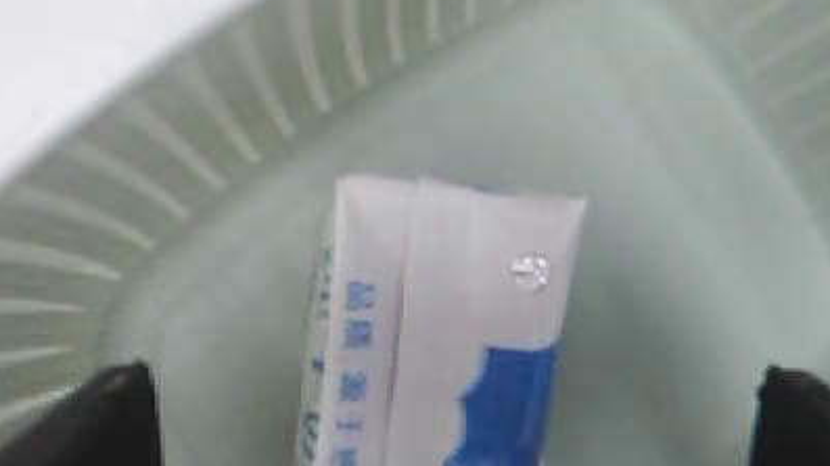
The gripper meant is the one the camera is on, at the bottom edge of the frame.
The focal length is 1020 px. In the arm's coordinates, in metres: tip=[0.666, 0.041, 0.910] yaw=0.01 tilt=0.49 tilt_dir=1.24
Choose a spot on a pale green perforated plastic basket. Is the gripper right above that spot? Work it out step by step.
Pale green perforated plastic basket: pixel (810, 36)
Going straight down, the gripper lands at: (355, 356)
Gap right in the picture ≈ 0.105 m
Gap up in the picture ≈ 0.078 m
Picture right, in the arm's axes = (cos(yaw), sin(yaw)) = (cos(0.01), sin(0.01)) = (1.000, 0.010)
Picture up, in the arm's axes = (-sin(yaw), cos(yaw)) = (-0.010, 1.000)
Move = gap right × picture right + gap up × picture up = 0.105 × (1.000, 0.010) + 0.078 × (-0.010, 1.000) = (0.104, 0.079) m
Goal = tip + move = (0.666, 0.041) + (0.104, 0.079) = (0.770, 0.120) m
Length of the move = √(0.104² + 0.079²) = 0.131 m
Lined up (within 0.02 m)? 0.131 ≥ 0.02, so no
